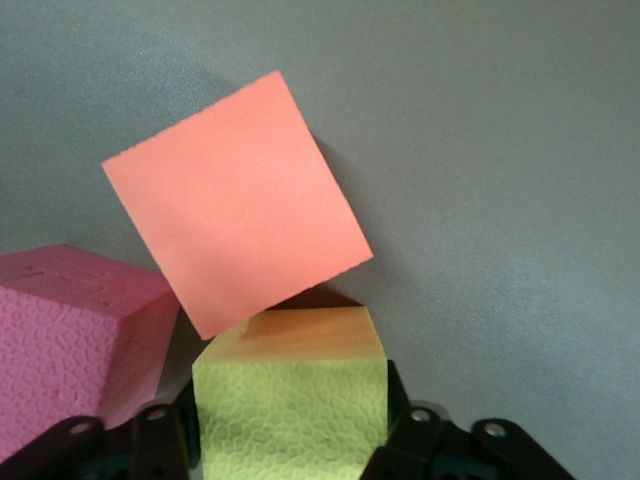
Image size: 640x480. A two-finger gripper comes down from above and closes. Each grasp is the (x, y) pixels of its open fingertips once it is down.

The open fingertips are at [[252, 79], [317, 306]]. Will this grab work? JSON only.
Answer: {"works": true}

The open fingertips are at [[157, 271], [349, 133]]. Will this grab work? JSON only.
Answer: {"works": true}

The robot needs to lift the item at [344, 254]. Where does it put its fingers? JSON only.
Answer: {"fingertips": [[155, 268], [359, 152]]}

